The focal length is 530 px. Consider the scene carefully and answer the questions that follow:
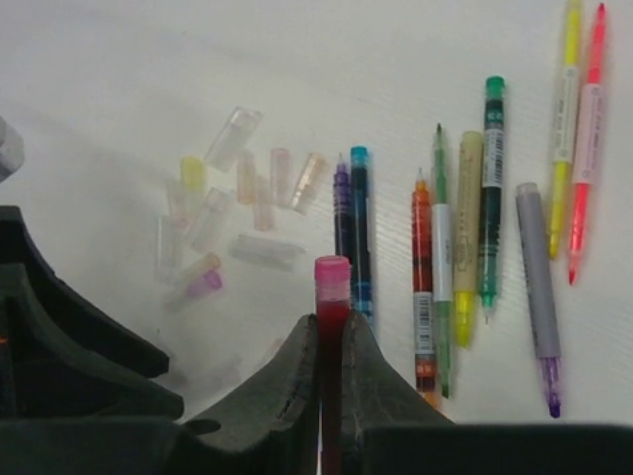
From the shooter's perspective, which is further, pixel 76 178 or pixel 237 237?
pixel 76 178

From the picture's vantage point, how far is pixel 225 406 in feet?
0.274

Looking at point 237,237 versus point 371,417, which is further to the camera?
point 237,237

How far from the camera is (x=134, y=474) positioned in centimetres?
3.2

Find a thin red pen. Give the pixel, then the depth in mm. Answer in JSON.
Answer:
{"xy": [331, 284], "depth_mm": 137}

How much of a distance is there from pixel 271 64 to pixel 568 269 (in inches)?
8.50

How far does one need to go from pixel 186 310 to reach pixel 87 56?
0.779ft

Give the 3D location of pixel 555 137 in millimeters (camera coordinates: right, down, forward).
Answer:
(111, -46, 238)

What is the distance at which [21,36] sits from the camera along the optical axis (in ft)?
1.578

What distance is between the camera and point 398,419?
0.243 ft

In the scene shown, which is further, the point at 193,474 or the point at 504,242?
the point at 504,242

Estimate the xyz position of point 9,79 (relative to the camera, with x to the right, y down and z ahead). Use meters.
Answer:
(-0.264, -0.136, 0.474)

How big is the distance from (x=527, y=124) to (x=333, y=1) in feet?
0.484

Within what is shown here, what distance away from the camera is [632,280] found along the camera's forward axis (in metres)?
0.213

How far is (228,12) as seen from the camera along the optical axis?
0.365m

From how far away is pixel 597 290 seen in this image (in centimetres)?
21.9

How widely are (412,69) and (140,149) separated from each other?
19.8cm

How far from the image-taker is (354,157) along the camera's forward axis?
0.940 feet
